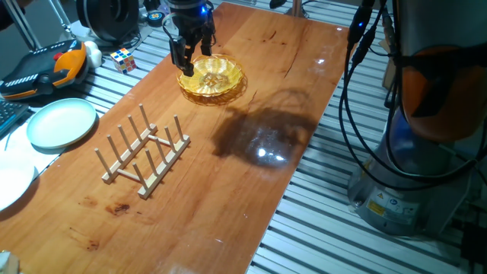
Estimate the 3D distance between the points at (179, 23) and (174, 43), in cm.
4.1
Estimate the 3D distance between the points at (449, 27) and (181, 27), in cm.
48.7
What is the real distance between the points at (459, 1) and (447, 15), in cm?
1.9
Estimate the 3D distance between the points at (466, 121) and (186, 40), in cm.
53.1
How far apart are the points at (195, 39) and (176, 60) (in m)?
0.061
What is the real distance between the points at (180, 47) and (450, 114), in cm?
50.4
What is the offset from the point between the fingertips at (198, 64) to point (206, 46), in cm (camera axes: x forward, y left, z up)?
0.5, -1.9, 4.5
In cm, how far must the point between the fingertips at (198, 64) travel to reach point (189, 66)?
5.8
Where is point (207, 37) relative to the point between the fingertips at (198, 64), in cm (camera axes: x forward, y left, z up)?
-3.5, -2.5, 5.3
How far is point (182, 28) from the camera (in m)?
0.724
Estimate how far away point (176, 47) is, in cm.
72.6
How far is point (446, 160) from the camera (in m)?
0.522
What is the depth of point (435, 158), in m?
0.528
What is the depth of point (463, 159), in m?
0.517
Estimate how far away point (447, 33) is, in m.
0.443
